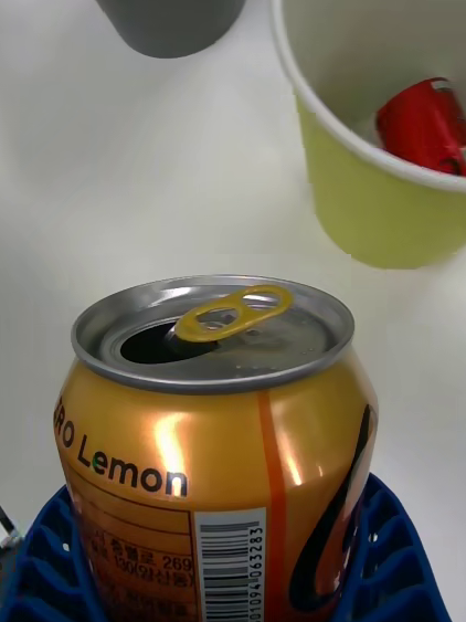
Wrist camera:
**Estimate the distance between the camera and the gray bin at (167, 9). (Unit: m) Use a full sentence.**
The gray bin at (167, 9) has a depth from the camera of 0.409 metres.

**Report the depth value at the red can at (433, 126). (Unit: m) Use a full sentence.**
The photo places the red can at (433, 126) at a depth of 0.343 metres.

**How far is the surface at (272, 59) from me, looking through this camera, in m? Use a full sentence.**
The distance between the lens and the surface at (272, 59) is 0.477 metres.

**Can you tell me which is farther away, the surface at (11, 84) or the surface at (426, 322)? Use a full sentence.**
In terms of distance to the camera, between the surface at (11, 84) and the surface at (426, 322) the larger belongs to the surface at (11, 84).

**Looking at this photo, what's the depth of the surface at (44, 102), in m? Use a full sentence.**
From the viewpoint of this photo, the surface at (44, 102) is 0.518 metres away.

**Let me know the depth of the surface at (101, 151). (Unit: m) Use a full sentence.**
The surface at (101, 151) appears at a camera distance of 0.492 metres.

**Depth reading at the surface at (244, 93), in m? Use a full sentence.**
The surface at (244, 93) appears at a camera distance of 0.475 metres.

